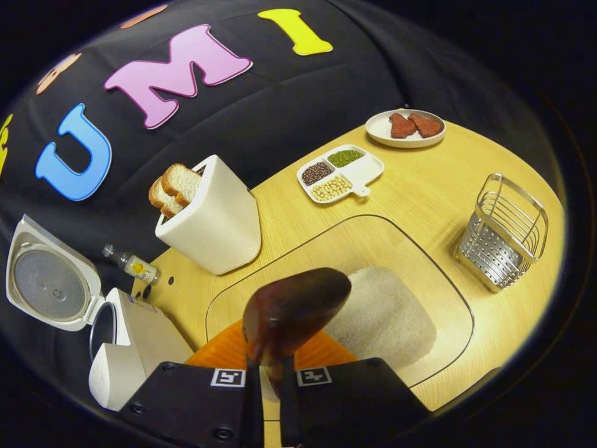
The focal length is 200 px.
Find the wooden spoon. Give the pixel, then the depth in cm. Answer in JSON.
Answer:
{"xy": [291, 308], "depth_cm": 6.0}

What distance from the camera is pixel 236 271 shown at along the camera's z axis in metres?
0.348

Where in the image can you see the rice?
(382,313)

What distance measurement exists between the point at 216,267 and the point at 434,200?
392 mm

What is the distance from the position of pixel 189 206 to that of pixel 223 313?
0.693 feet

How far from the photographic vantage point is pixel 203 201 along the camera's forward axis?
247 millimetres

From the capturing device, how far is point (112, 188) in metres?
0.386

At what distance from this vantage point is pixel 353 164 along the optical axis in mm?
380

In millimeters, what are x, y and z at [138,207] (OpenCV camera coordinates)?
(-487, -64, 467)

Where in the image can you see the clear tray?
[365, 248]

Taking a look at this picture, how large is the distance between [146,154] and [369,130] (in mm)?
599

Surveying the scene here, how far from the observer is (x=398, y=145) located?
35.6 centimetres

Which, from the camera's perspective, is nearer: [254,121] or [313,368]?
[313,368]

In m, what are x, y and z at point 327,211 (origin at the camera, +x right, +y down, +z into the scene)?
(0.051, -0.024, 0.348)

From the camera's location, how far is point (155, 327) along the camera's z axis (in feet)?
0.661

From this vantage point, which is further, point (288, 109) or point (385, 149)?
point (288, 109)

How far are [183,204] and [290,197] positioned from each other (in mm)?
229

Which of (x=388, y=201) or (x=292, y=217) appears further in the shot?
(x=292, y=217)

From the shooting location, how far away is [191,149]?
1.497 feet

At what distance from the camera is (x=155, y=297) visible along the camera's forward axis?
1.328ft
